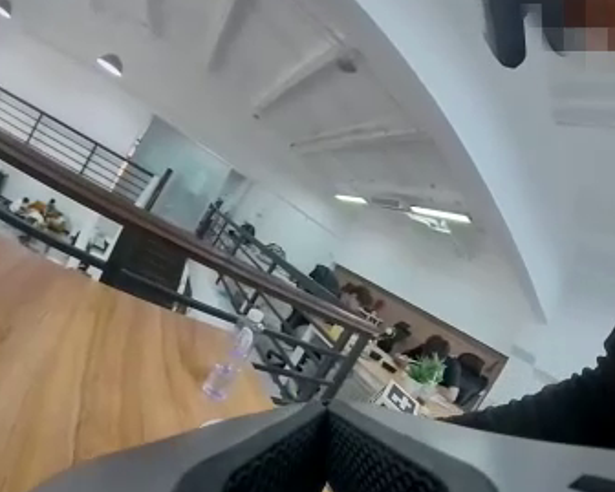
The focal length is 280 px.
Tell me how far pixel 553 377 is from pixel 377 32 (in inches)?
172.19

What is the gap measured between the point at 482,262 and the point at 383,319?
7.616 ft

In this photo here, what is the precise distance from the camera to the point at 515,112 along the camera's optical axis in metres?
1.626

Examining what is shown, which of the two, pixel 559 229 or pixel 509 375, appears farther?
pixel 509 375

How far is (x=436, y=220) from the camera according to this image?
14.324ft

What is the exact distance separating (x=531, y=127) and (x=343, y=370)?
2.354 m

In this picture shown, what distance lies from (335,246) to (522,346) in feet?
16.508

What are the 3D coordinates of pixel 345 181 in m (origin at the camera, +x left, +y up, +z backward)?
(-0.910, 1.587, -6.706)

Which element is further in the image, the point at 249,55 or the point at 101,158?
the point at 101,158

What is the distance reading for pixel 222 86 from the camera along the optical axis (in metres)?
5.784

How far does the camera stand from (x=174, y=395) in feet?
1.659

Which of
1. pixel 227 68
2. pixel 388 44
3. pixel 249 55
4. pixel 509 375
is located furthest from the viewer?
pixel 227 68

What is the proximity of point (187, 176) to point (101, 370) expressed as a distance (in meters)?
7.156

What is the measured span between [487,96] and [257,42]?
393.1 cm

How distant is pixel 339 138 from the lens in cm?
496.0

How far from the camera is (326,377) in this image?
1.551 meters

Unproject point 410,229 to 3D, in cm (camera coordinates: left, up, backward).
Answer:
(-235.1, 39.6, -605.8)

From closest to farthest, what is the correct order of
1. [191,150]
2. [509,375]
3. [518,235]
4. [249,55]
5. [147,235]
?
[147,235]
[518,235]
[509,375]
[249,55]
[191,150]

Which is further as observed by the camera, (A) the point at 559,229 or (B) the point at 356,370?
(A) the point at 559,229

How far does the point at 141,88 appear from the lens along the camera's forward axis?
16.810 feet

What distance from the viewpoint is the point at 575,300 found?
286.2 centimetres

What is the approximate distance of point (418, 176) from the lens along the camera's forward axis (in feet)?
15.438

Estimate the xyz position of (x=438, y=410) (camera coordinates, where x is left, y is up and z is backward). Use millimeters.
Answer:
(-773, -978, -1378)
